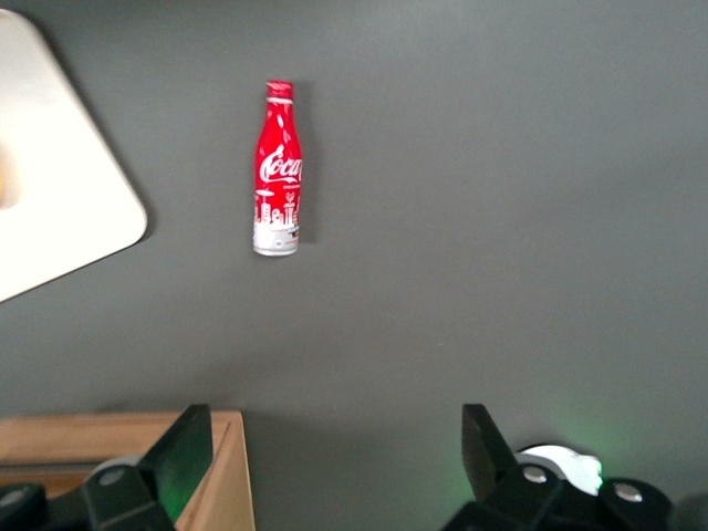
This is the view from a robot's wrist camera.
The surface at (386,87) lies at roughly 472mm from the camera.
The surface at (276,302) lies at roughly 548mm from the camera.
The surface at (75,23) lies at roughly 435mm from the camera.
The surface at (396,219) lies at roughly 522mm from the camera.
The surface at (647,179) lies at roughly 524mm from the camera.
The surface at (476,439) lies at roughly 116mm from the camera.
